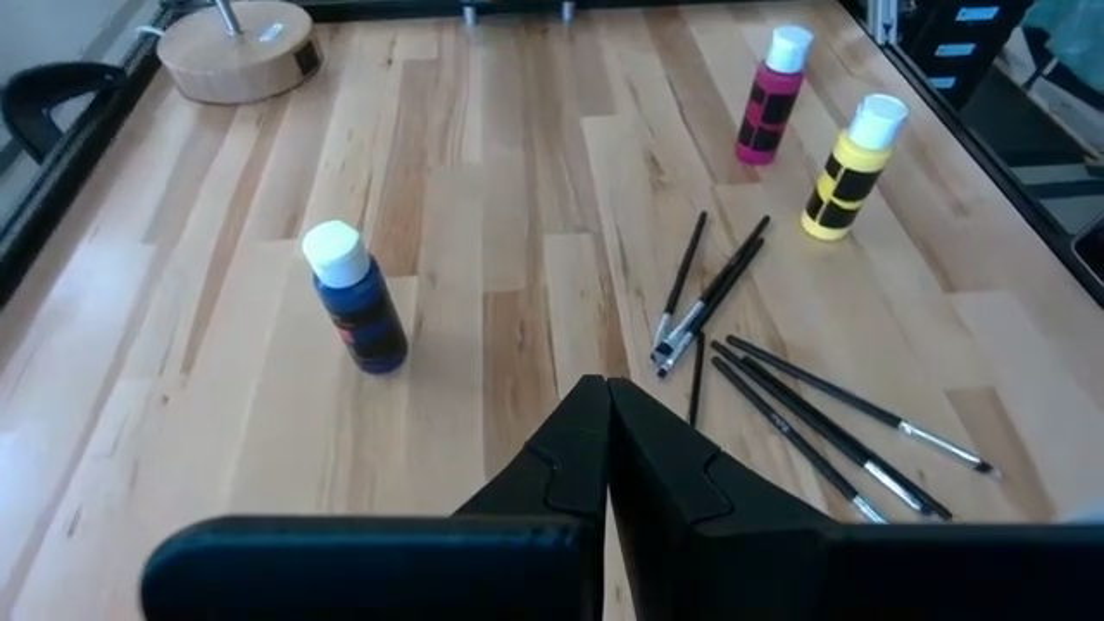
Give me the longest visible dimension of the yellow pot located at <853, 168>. Measured end to end, the yellow pot located at <853, 168> is approximately 9.9 centimetres.
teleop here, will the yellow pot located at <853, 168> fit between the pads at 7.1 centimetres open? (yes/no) Yes.
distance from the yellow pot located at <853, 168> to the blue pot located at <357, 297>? distance from the yellow pot located at <853, 168> to the blue pot located at <357, 297> is roughly 30.7 centimetres
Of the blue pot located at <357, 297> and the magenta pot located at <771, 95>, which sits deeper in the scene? Depth comparison of the blue pot located at <357, 297> and the magenta pot located at <771, 95>: the farther is the magenta pot.
